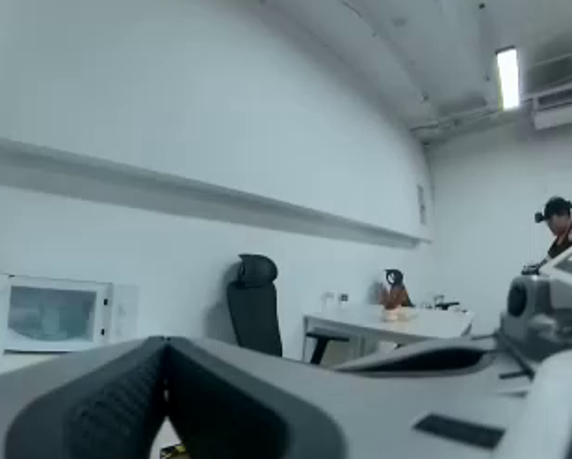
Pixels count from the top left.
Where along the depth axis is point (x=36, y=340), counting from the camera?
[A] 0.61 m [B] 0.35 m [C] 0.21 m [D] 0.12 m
A
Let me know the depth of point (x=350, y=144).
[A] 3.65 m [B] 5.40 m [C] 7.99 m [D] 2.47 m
D
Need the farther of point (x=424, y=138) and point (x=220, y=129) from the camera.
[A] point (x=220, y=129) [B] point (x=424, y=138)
B
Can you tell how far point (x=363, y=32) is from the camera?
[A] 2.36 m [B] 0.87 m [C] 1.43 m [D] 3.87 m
A
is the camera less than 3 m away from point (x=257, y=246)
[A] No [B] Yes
B
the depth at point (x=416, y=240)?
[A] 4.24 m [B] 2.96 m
A
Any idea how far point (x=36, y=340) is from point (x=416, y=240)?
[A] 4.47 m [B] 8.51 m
A
